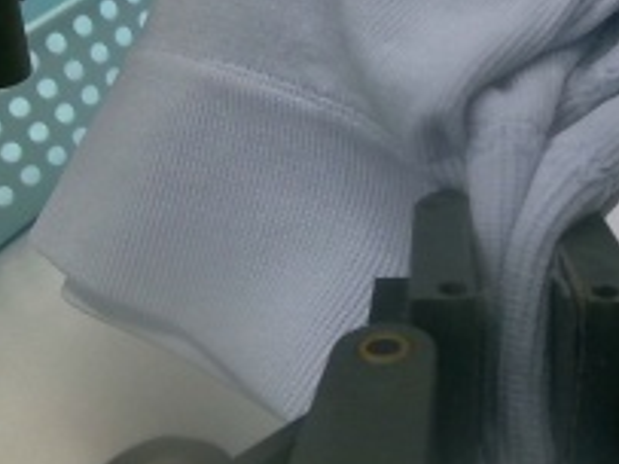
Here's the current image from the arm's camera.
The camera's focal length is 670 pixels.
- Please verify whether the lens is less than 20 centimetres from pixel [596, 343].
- yes
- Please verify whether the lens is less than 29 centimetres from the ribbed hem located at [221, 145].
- yes
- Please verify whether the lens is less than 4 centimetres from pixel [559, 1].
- no
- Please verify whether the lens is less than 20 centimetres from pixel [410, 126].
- yes
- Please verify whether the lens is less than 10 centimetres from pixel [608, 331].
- yes
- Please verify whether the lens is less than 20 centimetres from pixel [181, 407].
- no
